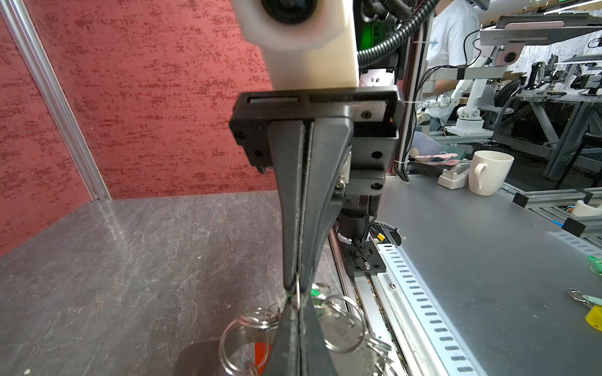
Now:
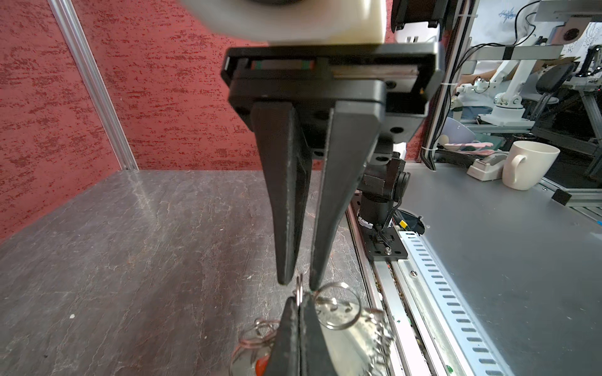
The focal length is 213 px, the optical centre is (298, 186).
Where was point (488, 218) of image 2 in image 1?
[458, 225]
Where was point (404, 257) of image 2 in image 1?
[383, 270]
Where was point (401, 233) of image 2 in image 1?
[379, 246]
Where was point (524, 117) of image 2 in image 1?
[485, 127]
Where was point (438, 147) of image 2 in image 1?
[410, 159]
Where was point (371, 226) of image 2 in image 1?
[350, 241]
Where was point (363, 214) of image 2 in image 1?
[342, 230]
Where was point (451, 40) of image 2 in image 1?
[411, 63]
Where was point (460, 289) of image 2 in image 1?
[437, 298]
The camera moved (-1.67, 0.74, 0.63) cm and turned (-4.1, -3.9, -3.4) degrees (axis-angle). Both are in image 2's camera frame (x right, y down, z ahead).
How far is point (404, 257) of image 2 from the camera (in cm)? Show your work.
Same point in image 1: (383, 270)
Lens distortion: small
Corrected for the turn = (383, 270) rotated by (4.1, 3.9, 3.4) degrees = (393, 260)
Disparity in x = 393 − 404 = -11 px
Pixels from centre = 393 − 298 = 95 px
Depth = (focal length × move right − pixels from centre × move ahead) ÷ disparity = (213 × (-1.67) − 95 × 0.63) ÷ (-11) = (-355.71 − 59.85) ÷ (-11) = -415.56 ÷ (-11) = 37.8 cm
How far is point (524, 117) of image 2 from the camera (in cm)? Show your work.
Same point in image 1: (485, 127)
Lens distortion: small
Corrected for the turn = (485, 127) rotated by (4.1, 3.9, 3.4) degrees = (521, 118)
Disparity in x = 521 − 524 = -3 px, too small to triangulate
Depth ≈ 97.5 cm
